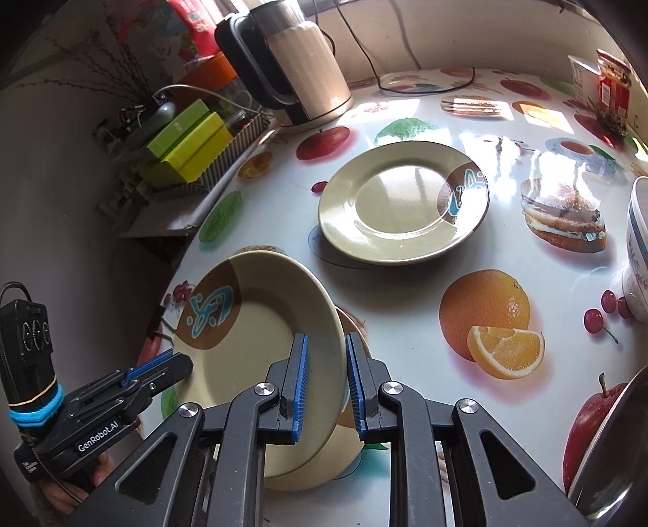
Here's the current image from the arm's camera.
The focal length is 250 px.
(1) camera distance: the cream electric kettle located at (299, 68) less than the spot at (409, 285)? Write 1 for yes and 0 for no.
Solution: 0
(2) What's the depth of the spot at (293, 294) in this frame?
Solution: Close to 14.1 centimetres.
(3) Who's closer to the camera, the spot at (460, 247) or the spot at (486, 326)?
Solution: That would be the spot at (486, 326).
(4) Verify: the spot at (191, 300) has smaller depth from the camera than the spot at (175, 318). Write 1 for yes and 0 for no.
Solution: 1
